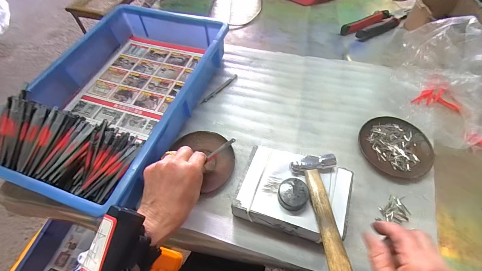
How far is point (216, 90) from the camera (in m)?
0.498
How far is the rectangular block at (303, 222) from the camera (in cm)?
34.3
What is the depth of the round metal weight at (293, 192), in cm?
30.6
